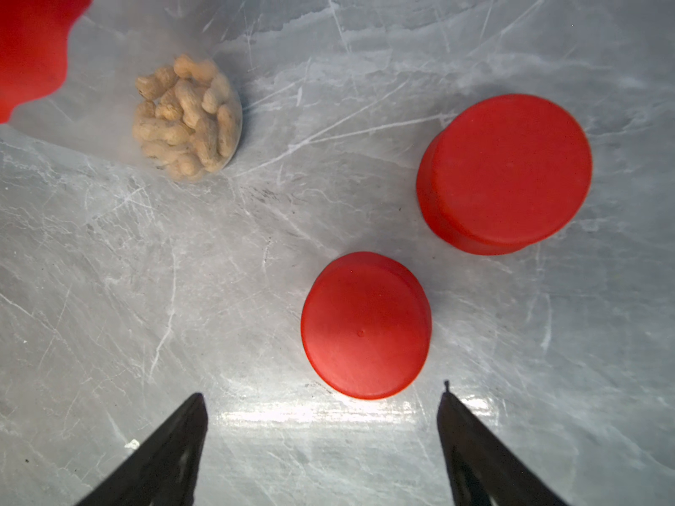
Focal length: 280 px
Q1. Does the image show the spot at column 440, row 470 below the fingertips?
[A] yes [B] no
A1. [A] yes

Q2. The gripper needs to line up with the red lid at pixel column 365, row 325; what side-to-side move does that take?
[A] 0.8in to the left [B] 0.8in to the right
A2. [B] 0.8in to the right

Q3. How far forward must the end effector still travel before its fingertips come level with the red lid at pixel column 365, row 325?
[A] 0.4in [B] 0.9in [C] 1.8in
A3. [C] 1.8in

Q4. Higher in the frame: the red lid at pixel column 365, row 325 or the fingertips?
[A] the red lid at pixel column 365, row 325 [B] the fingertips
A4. [A] the red lid at pixel column 365, row 325

